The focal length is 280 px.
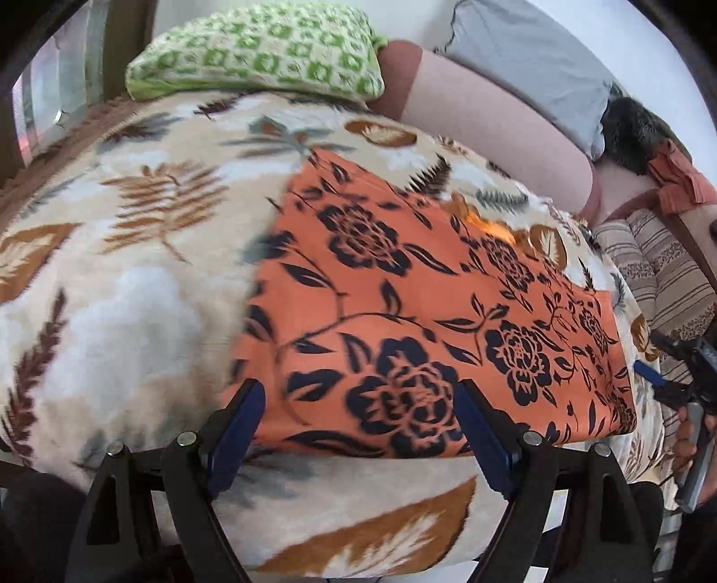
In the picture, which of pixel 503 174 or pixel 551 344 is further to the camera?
pixel 503 174

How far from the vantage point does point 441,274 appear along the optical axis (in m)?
0.21

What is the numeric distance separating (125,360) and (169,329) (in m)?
0.04

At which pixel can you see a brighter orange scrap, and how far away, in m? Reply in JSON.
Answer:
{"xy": [491, 229], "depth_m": 0.315}

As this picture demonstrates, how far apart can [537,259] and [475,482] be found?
284 mm

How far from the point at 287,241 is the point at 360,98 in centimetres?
42.8

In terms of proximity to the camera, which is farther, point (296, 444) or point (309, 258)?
point (309, 258)

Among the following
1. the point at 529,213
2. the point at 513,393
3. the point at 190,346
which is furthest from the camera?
the point at 529,213

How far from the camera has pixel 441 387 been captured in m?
0.15

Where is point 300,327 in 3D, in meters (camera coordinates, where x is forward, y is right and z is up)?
(0.139, -0.029, -0.010)

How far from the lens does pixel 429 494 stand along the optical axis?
0.14 m

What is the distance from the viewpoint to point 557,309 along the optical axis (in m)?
0.26

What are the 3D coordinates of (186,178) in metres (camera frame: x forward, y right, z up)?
(0.211, -0.168, 0.127)

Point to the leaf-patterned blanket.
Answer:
(116, 314)

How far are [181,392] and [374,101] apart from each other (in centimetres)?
64.5

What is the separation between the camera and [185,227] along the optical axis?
179 millimetres

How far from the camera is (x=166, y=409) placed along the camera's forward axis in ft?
0.38

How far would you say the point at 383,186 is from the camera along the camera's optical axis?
246 mm

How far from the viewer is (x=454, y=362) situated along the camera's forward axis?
0.16 m
